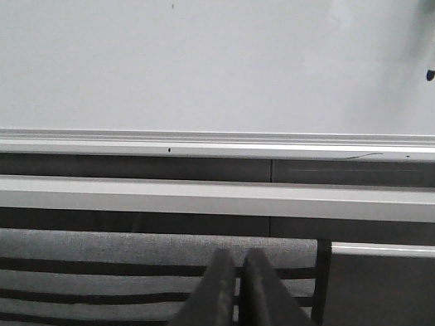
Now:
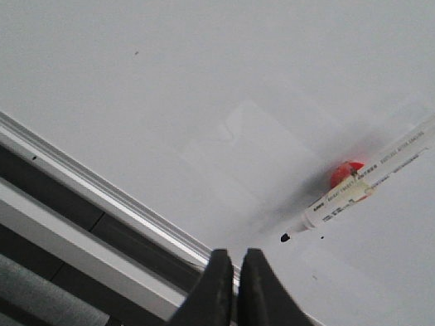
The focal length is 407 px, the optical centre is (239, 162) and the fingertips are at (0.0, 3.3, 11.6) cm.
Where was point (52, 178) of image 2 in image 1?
[200, 157]
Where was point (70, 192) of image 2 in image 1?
[225, 159]
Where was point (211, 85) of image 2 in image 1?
out of view
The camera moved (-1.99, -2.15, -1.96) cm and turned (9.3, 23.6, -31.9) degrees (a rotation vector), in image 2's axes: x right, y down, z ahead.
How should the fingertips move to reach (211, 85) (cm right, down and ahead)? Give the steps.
Match in image 1: out of view, so can't triangulate
Depth by eye ≈ 25.2 cm
Right of the camera = (x − centre x) × depth ÷ focal length = (211 − 239) × 25.2 ÷ 407 = -1.7 cm
Down from the camera = (y − centre y) × depth ÷ focal length = (85 − 162) × 25.2 ÷ 407 = -4.8 cm
From the fingertips = (right, down, depth) − fingertips = (-1.7, -4.8, 25.2) − (0.0, 3.3, 11.6) = (-1.7, -8.1, 13.6) cm
Between the fingers? no
